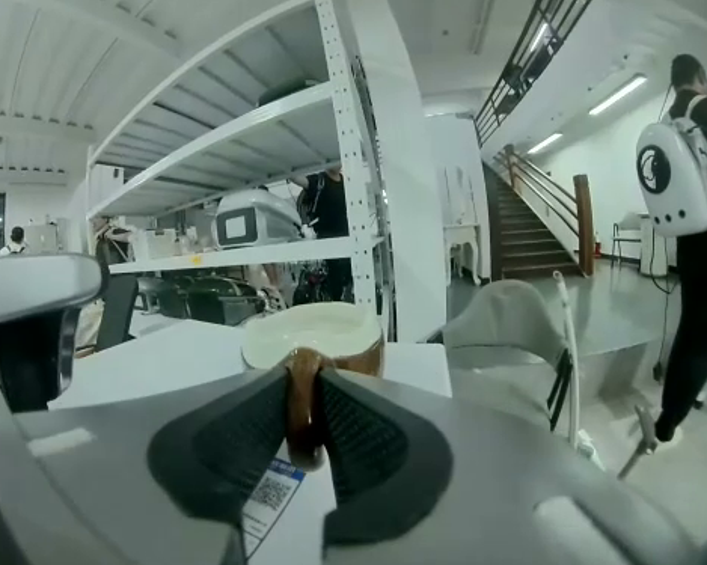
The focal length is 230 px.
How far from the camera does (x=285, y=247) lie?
587mm

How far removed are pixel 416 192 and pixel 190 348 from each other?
0.90 metres

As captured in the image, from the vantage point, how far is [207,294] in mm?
999

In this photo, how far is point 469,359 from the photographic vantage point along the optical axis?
1.01 metres

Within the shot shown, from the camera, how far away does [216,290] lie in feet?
3.27

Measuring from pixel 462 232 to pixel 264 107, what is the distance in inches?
110.08

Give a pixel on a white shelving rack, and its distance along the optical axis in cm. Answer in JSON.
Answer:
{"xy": [351, 131], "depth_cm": 48.5}

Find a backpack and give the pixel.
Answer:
(698,177)

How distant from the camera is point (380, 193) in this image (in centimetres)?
103.8

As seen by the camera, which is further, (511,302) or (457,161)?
(457,161)

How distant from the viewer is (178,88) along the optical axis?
0.63 meters

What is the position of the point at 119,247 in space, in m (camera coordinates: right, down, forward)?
(-1.805, -0.230, 1.206)

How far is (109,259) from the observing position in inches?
44.06

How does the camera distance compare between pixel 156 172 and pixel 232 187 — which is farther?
pixel 232 187

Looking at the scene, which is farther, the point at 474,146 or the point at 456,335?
the point at 474,146

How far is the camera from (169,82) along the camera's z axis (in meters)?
0.57

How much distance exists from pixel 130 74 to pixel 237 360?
2.83 metres

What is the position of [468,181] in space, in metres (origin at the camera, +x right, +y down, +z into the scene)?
(1.503, -1.241, 2.678)

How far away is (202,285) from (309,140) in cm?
88.6
